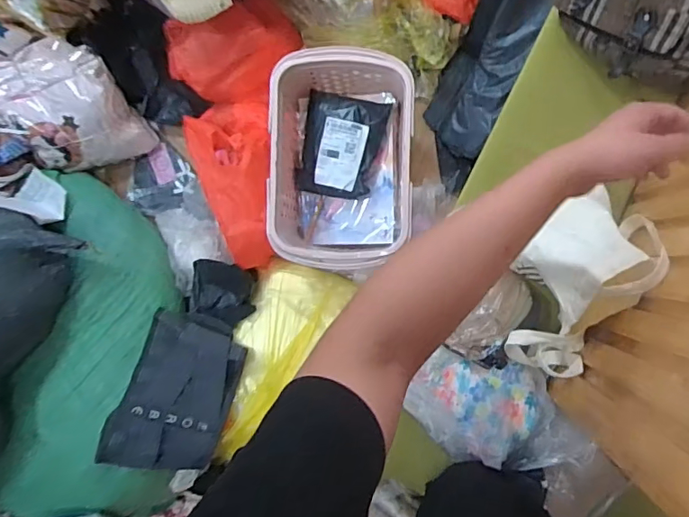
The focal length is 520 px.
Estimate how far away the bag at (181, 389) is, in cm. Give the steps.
Edge pixels: (203, 314), (148, 469)
Actual size ≈ 37.9 cm
Size in pixels = √((203 − 148)² + (469 − 314)²) = 164 px
Depth = focal length × actual size / size in pixels = 520 × 37.9 / 164 = 120.2 cm
